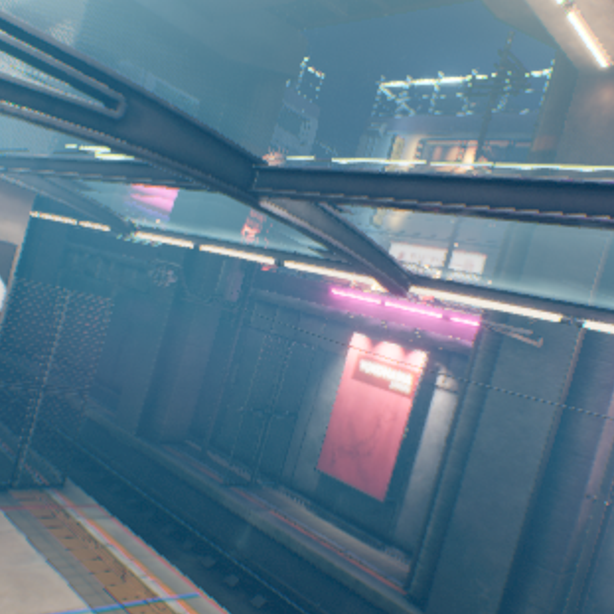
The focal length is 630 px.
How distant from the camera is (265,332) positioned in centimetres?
2292

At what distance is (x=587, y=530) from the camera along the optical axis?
506 inches

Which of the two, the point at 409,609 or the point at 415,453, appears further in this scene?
the point at 415,453

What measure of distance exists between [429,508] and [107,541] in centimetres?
755

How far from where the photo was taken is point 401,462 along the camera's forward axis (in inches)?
715

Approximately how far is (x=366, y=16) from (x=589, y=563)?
16.7 m

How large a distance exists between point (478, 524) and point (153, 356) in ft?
43.5

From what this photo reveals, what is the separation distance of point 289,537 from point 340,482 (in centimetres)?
316

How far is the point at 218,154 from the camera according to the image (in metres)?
6.04

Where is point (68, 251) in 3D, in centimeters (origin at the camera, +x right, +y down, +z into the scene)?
(-1310, -295, 3428)

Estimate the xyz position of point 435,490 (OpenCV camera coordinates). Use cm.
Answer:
(311, 451, 1534)

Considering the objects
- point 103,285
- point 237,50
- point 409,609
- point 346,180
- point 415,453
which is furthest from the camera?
point 103,285

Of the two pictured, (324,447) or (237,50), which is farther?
(237,50)

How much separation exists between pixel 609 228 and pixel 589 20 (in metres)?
9.92

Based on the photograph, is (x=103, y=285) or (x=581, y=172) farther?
(x=103, y=285)

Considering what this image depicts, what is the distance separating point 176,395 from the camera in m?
22.4

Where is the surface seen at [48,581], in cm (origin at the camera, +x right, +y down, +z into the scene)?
(-456, 485, 1079)

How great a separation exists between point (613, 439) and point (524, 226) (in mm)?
5023

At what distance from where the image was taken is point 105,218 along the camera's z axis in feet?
42.9

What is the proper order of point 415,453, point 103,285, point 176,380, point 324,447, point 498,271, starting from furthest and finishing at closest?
1. point 103,285
2. point 176,380
3. point 324,447
4. point 415,453
5. point 498,271

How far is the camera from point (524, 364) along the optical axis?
13642 mm

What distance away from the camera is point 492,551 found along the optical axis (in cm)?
1324

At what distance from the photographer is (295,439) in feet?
68.9
